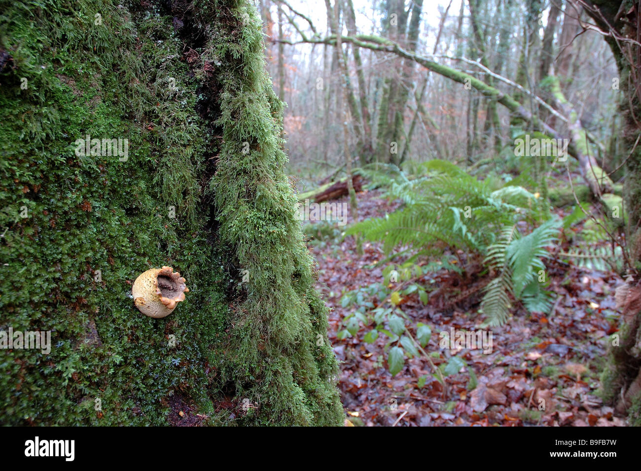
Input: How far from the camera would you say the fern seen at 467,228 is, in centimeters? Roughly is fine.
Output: 226
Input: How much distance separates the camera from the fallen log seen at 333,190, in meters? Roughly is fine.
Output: 4.61
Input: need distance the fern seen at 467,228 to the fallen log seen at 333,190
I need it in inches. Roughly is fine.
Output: 98
